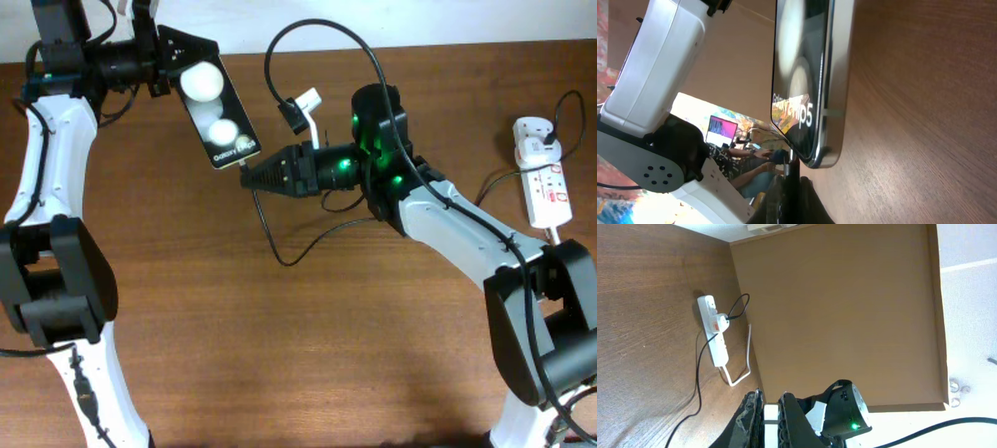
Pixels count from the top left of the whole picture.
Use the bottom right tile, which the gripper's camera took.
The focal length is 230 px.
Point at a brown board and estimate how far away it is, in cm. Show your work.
Position in the image: (844, 302)
Edge pixels: (752, 325), (933, 303)
Span in pixels = √((933 - 752)² + (325 - 303)²) = 182 px
True span ≈ 74.6 cm
Distance = focal length × true span / span in pixels = 230 × 74.6 / 182 = 94.3 cm
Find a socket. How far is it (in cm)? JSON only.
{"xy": [709, 330], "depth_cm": 63.5}
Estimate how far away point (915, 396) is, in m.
0.970
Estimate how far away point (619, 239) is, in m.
0.389
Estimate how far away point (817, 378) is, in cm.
104.6
